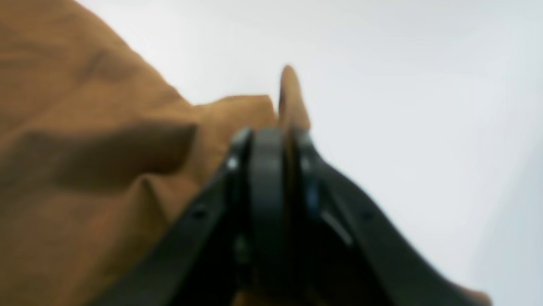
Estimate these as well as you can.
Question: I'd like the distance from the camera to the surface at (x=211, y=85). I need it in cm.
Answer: Roughly 22.0 cm.

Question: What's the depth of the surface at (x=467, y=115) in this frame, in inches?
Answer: It's roughly 9.3 in from the lens.

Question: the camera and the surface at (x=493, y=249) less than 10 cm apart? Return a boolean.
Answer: False

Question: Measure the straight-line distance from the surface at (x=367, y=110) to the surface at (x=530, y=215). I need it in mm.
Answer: 114 mm

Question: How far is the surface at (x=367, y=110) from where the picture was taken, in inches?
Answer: 9.0 in.

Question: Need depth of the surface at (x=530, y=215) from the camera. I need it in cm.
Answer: Close to 21.4 cm.

